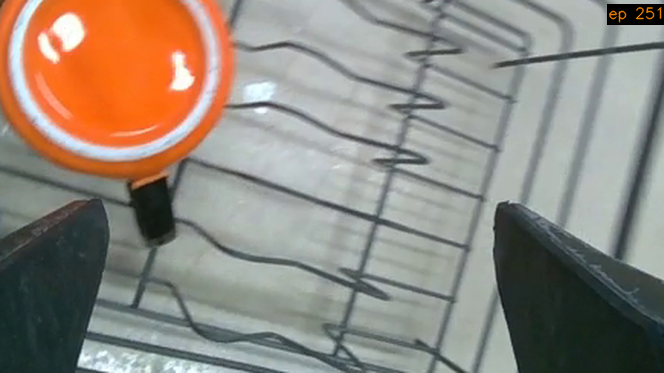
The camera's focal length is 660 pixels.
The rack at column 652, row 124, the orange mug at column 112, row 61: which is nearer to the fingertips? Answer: the orange mug
